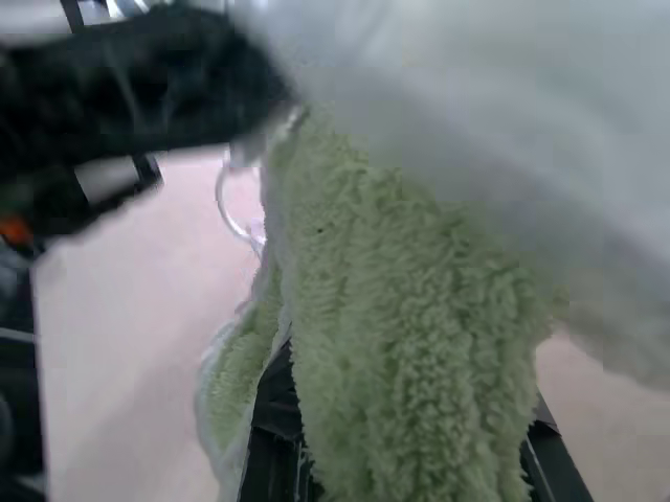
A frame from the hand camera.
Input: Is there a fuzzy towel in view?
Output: yes
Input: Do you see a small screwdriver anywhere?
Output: no
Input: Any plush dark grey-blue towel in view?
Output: no
